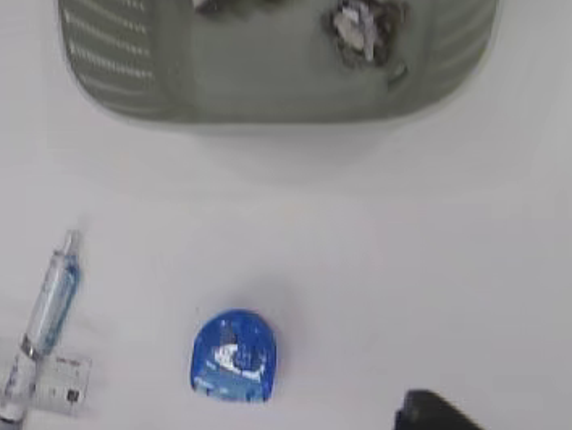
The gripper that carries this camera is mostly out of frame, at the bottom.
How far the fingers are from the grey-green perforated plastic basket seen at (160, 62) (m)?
0.267m
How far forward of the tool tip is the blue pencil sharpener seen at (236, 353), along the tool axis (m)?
0.193m
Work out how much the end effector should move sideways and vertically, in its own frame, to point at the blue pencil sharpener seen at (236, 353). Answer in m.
right: 0.029m; down: 0.109m
